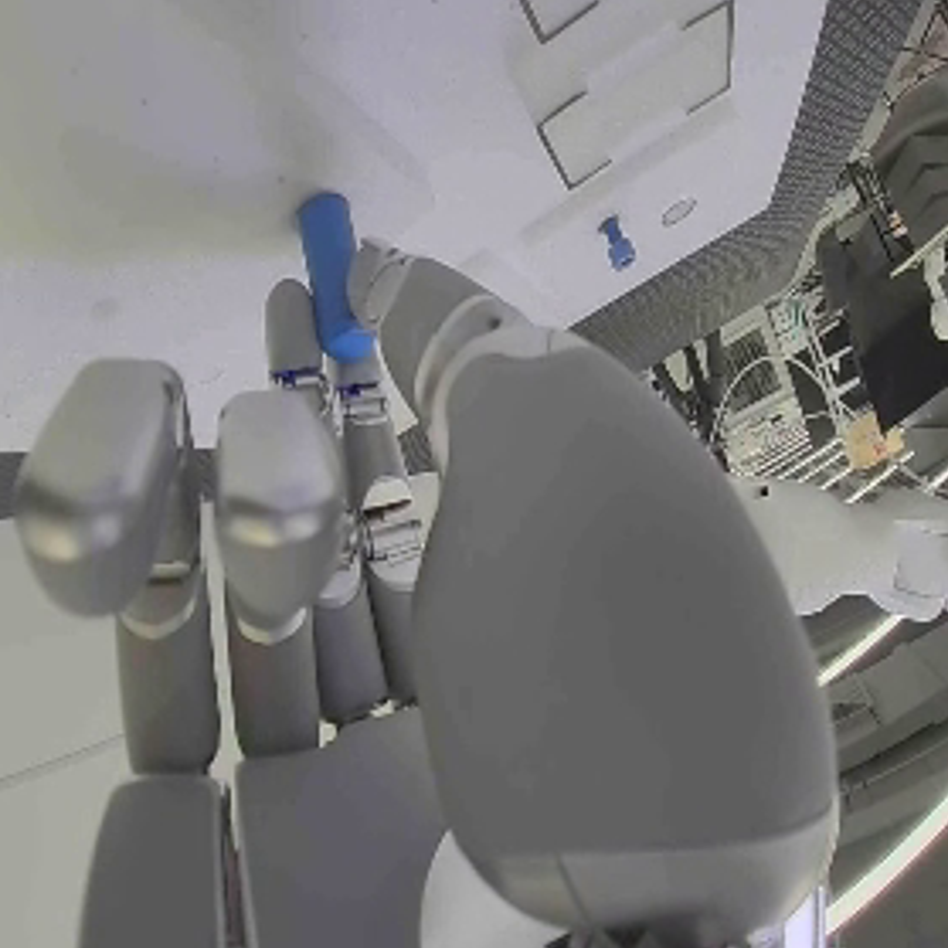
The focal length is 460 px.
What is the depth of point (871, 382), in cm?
179.0
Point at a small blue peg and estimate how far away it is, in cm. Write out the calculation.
Location: (324, 273)
Opposite edges: (319, 195), (351, 362)
Size in the image = √((351 − 319)² + (362 − 195)²) = 170 px
True size ≈ 4.6 cm
Depth = focal length × true size ÷ size in the image = 460 × 4.6 ÷ 170 = 12.4 cm
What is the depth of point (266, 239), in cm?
14.3
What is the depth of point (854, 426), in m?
2.350
